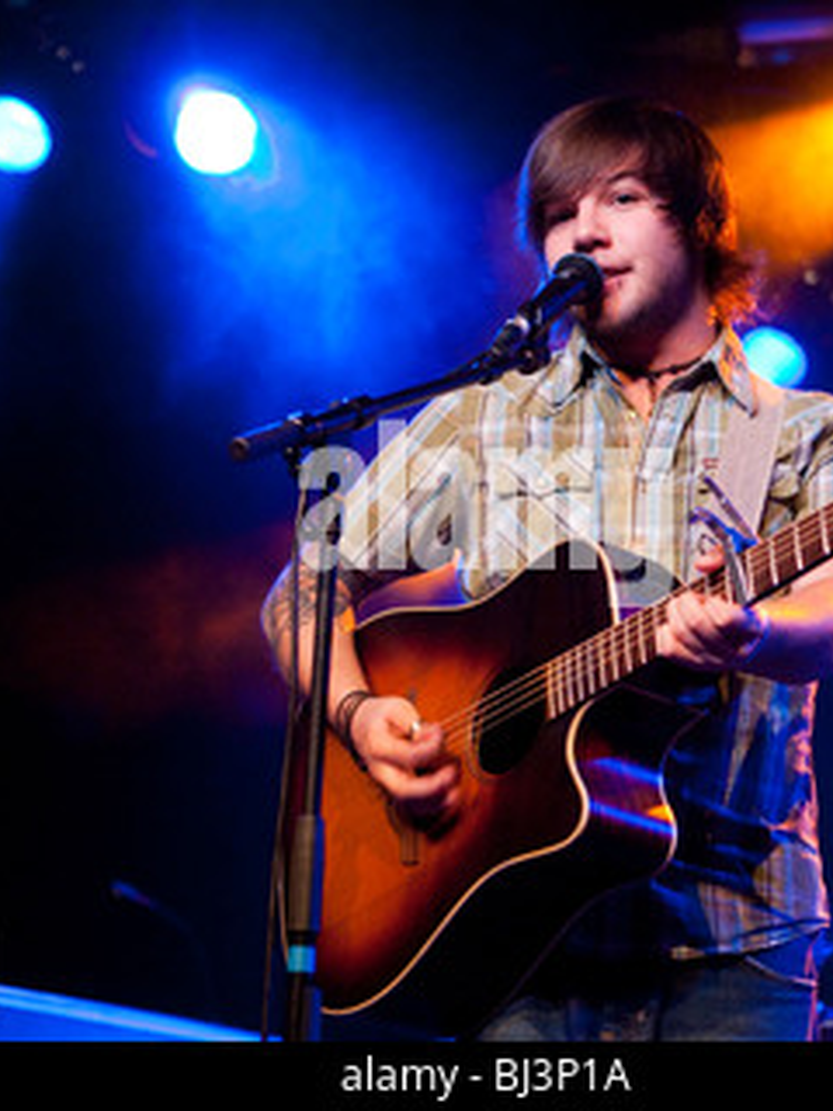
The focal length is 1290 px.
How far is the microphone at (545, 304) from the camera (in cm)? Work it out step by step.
Edges: (588, 255), (502, 355)
Physical size across the view ≈ 25.8 cm
Size in pixels = √((588 - 502)² + (355 - 255)²) = 132 px
Distance from the camera = focal length × physical size / size in pixels = 1290 × 25.8 / 132 = 252.1 cm
